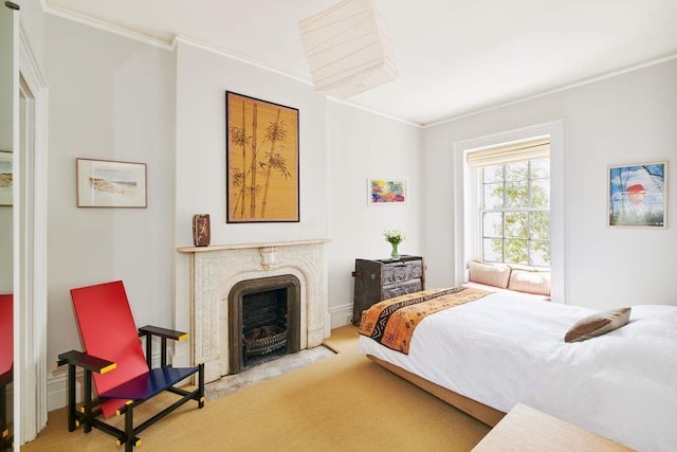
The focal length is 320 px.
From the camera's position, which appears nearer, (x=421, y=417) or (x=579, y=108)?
(x=421, y=417)

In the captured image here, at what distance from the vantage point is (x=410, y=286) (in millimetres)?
4043

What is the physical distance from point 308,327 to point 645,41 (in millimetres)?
3989

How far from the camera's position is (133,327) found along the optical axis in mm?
2402

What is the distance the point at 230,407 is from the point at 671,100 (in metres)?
4.59

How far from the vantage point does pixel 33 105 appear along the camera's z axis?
79.9 inches

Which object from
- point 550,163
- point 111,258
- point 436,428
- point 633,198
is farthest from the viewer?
point 550,163

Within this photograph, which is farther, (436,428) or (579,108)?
(579,108)

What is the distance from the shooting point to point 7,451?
1.27m

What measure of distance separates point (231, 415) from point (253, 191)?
6.02 ft

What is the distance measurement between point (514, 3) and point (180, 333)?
331 centimetres

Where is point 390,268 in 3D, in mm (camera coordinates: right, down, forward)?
(620, 501, 3803)

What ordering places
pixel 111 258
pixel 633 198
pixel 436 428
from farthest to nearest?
pixel 633 198, pixel 111 258, pixel 436 428

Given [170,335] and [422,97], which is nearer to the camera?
[170,335]

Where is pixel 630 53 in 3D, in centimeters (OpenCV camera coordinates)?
(265, -156, 291)

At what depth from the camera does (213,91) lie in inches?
111

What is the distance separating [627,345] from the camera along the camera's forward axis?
176 centimetres

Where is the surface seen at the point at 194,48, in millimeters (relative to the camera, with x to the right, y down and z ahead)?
(-1215, -1496, 2701)

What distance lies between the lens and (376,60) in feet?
5.42

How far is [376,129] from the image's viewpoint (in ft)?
14.5

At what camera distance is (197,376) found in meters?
2.68

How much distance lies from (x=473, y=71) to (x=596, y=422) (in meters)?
3.04

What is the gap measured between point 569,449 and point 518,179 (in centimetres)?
378
